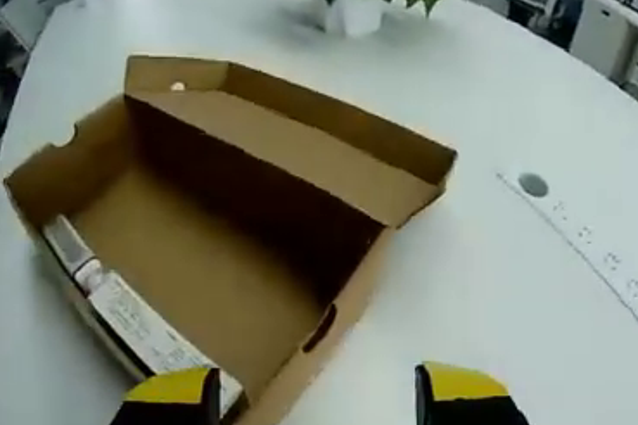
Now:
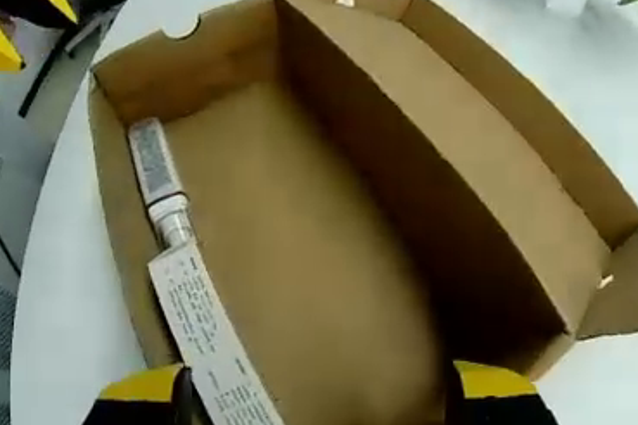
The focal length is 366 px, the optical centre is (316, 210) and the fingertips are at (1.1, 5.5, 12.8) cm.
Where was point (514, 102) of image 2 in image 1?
[330, 120]
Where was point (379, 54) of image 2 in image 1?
[210, 117]
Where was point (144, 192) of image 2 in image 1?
[67, 266]
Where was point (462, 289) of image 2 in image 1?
[319, 250]
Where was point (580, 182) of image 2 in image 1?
[399, 154]
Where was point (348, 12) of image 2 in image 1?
[183, 95]
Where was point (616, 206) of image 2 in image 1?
[427, 154]
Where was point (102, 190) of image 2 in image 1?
[40, 261]
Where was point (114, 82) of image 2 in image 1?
[22, 192]
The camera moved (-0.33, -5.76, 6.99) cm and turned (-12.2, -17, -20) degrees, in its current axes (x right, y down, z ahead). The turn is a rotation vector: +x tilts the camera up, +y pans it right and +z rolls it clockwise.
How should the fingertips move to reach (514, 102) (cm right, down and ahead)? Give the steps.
In image 1: (330, 120)
Lens distortion: too large to triangulate
Estimated depth: about 25.7 cm
Right of the camera: about 16.1 cm
Down from the camera: about -8.8 cm
From the fingertips = (right, down, depth) - fingertips = (16.1, -8.8, 25.7) - (1.1, 5.5, 12.8) = (15.0, -14.3, 12.9) cm
Between the fingers? no
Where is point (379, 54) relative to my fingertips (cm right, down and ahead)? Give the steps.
In image 1: (210, 117)
Lens distortion: large, but it has little effect on this depth
Without the rotation = (210, 117) rotated by (12.2, 17, 20) degrees = (370, 19)
Shift in y = 19 - 54 = -35 px
Pixels from centre = 19 - 210 = -191 px
Depth = (focal length * move down - pixels from centre * move ahead) / shift = (366 * (-5.76) - (-191) * 6.99) / (-35) = (-2108.16 - (-1335.09)) / (-35) = -773.07 / (-35) = 22.1 cm
Right of the camera: about 4.1 cm
Down from the camera: about -10.1 cm
From the fingertips = (right, down, depth) - fingertips = (4.1, -10.1, 22.1) - (1.1, 5.5, 12.8) = (3.0, -15.6, 9.3) cm
Between the fingers? no
